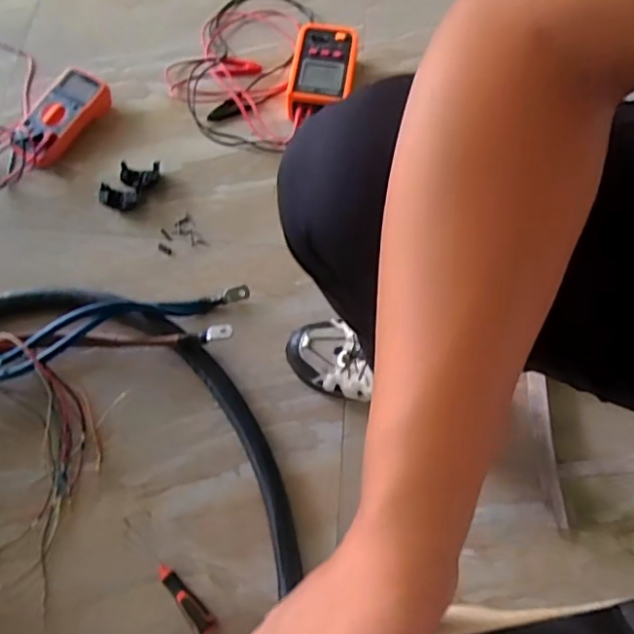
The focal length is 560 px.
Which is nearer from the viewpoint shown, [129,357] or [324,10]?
[129,357]

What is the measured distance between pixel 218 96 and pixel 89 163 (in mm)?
245

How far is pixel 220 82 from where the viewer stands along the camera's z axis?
0.982 m

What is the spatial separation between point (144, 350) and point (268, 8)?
715 millimetres

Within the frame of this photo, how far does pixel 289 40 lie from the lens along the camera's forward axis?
1035mm

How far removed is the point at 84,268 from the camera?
82.4 centimetres

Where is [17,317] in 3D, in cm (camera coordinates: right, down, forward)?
(-42.2, 0.1, 79.2)

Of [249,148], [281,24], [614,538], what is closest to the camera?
[614,538]

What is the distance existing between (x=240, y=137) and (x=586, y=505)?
29.58 inches

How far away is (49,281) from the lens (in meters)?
0.811

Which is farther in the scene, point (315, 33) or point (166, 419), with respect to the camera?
point (315, 33)

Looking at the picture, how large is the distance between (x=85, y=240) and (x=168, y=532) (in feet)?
1.466

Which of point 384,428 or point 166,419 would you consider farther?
point 166,419

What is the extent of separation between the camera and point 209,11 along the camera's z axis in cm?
108.3

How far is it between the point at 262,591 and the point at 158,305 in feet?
1.300

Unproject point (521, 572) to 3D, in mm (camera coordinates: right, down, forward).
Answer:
(248, 310, 677)

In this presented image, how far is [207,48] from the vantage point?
103.3 centimetres

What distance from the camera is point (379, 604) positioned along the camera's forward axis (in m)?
0.210

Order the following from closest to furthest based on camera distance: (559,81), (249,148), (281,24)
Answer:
(559,81)
(249,148)
(281,24)

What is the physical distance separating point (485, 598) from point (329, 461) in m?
0.251

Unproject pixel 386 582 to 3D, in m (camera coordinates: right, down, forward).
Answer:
(0.026, 0.101, 0.212)

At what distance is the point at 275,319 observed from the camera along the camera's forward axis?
2.677 ft

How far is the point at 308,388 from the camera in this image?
0.766 meters
